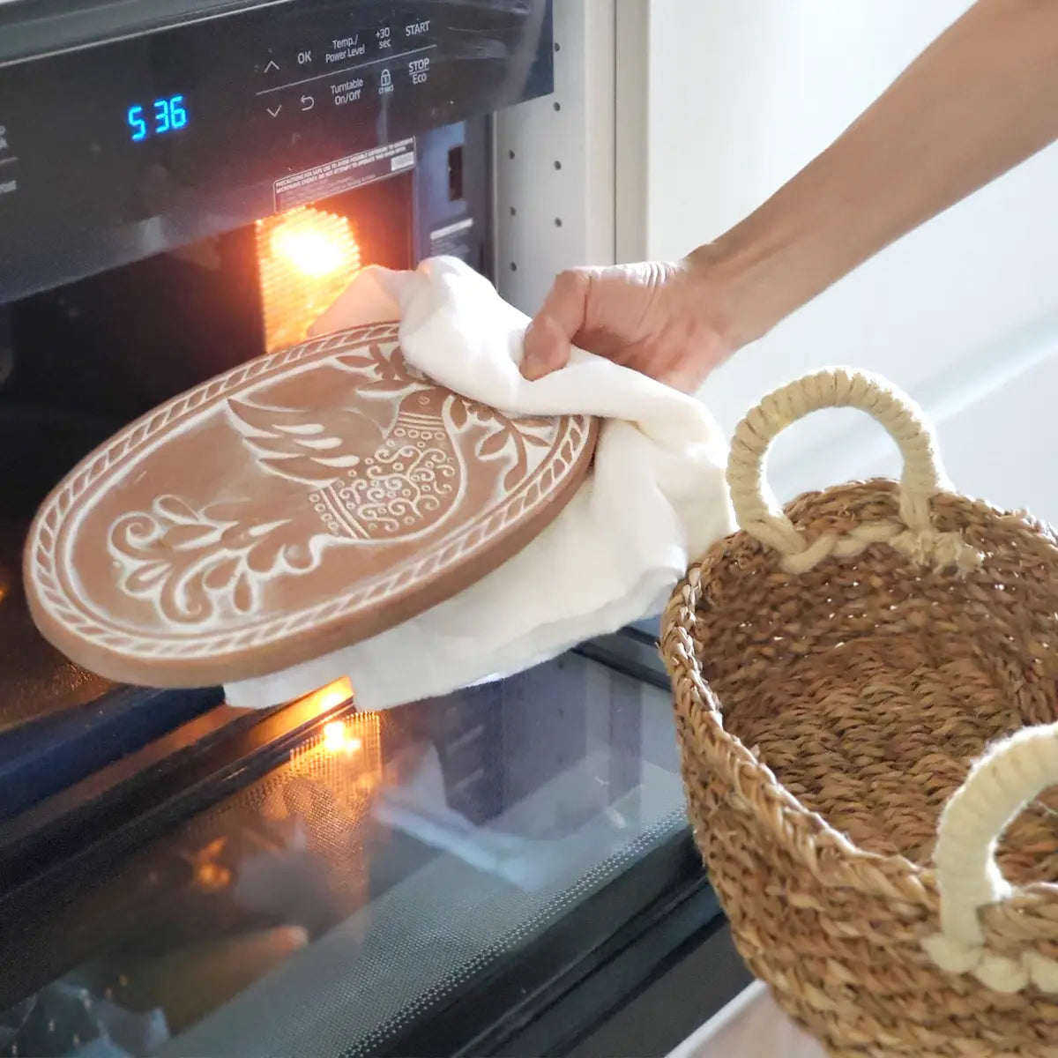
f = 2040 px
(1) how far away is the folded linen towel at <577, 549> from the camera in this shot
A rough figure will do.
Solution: 0.81 metres
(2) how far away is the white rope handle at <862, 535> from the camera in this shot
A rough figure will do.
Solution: 0.84 metres
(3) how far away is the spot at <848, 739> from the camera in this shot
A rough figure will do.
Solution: 0.90 metres
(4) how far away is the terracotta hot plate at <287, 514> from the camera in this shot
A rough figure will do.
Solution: 0.80 metres
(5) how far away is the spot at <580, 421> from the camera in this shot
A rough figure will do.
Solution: 0.84 metres
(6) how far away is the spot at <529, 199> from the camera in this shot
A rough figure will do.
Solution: 0.96 metres
